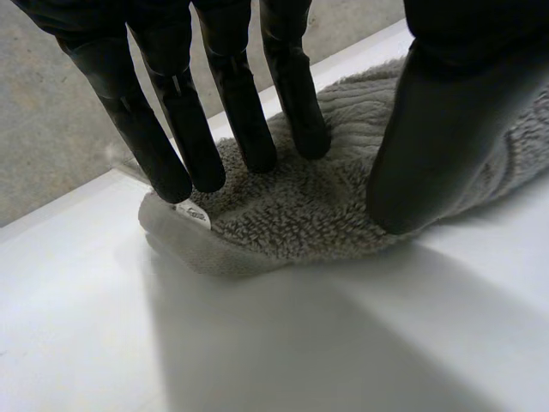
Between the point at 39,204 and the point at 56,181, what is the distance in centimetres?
4.6

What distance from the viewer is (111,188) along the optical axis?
0.422 metres

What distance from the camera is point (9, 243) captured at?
0.372 meters

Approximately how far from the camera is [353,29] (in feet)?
2.367

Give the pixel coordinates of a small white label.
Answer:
(196, 214)

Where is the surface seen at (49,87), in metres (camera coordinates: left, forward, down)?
(0.346, 0.510, -0.186)

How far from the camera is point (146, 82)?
0.566 m

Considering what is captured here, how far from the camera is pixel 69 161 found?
0.547 meters

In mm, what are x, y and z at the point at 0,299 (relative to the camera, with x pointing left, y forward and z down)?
(205, 248, 68)

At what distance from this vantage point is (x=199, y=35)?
0.588m

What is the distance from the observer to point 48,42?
0.497 metres

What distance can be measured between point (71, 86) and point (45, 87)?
0.113 feet

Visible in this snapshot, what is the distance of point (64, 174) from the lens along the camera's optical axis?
0.548 m

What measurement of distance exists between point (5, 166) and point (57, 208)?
0.122 metres
